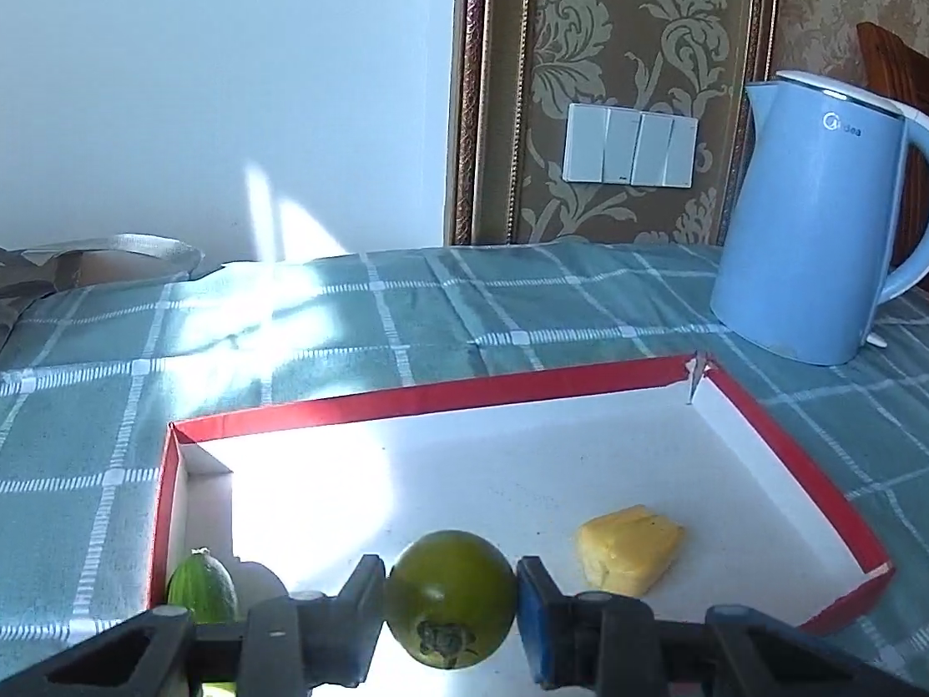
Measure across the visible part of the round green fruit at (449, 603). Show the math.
Real size ≈ 3.4 cm
Endpoints: (446, 670), (454, 530)
Size in the image = sqrt((454 - 446)^2 + (670 - 530)^2) = 140 px
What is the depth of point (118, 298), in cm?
47.4
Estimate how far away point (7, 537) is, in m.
0.26
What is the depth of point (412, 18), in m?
0.55
